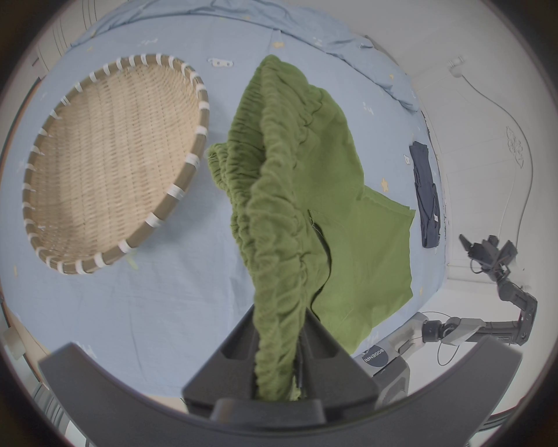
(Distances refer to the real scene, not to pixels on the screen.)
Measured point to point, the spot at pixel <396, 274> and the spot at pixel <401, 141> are 45.1 cm apart.
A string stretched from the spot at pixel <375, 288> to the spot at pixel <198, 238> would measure 34.5 cm.
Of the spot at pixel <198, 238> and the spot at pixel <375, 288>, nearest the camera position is the spot at pixel <198, 238>.
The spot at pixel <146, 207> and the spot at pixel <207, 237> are 8.6 cm apart.
